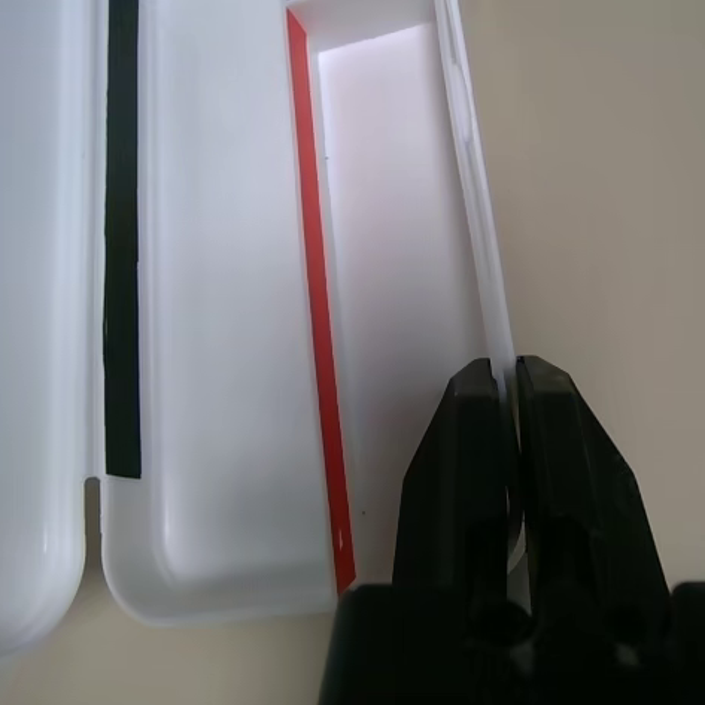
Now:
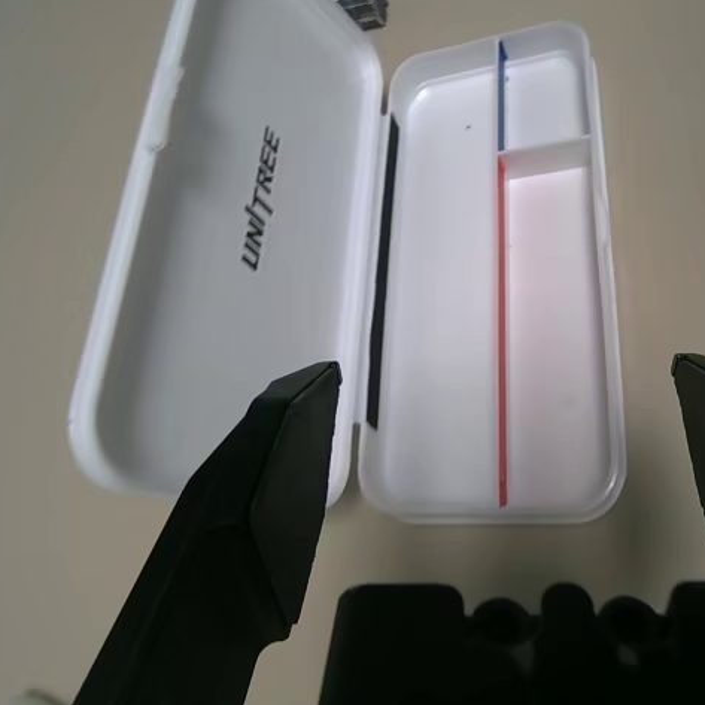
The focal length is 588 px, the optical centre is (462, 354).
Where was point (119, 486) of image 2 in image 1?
out of view
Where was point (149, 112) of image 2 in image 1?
out of view
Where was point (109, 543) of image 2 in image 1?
out of view
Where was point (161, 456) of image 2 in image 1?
out of view
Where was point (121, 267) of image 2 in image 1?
out of view
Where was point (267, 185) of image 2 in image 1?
out of view
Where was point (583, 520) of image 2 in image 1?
hidden
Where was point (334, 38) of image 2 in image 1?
out of view
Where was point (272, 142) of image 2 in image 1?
out of view
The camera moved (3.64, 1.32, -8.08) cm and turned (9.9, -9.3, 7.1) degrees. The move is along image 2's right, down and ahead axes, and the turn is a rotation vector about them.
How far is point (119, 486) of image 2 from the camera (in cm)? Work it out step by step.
In image 1: out of view, so can't triangulate
Depth by eye ≈ 13.3 cm
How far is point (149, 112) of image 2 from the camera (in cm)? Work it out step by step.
In image 1: out of view, so can't triangulate
Depth by eye ≈ 14.9 cm
